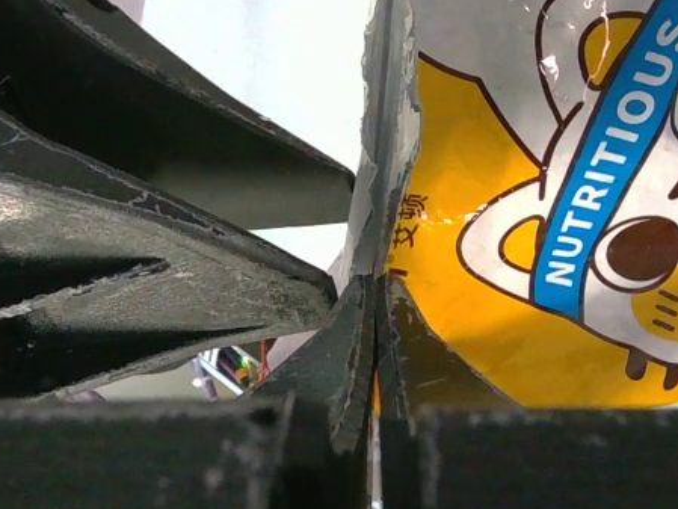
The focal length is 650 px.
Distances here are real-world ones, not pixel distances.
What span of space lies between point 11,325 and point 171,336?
3.8 cm

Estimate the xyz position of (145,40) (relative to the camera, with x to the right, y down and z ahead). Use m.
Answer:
(-0.046, -0.051, 0.155)

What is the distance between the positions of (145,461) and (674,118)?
159mm

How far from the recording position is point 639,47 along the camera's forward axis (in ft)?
0.492

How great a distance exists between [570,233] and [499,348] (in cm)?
4.2

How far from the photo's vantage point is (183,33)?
2.037ft

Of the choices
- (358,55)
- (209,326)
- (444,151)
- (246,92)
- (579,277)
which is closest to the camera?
(209,326)

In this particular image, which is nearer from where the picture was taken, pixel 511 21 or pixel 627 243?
pixel 511 21

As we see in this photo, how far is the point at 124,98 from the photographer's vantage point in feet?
0.508

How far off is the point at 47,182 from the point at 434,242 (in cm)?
9.6

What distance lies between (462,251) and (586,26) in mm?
66

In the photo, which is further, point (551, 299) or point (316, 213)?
point (551, 299)

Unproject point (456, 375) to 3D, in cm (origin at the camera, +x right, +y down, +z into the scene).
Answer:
(1.6, 1.6, 8.9)

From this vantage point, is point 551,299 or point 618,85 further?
point 551,299

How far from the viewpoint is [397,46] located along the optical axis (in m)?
0.134

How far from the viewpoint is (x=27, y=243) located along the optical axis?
132 millimetres

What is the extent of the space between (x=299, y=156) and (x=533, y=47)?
0.206 feet

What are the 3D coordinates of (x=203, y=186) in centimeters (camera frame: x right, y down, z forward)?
(-3.4, -1.8, 16.8)

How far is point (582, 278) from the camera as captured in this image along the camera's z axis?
187 mm

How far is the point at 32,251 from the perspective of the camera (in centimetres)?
13.3

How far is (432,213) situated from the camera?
0.555 feet

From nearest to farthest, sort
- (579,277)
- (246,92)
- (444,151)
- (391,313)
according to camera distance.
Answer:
(391,313) < (444,151) < (579,277) < (246,92)

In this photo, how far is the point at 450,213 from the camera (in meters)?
0.169
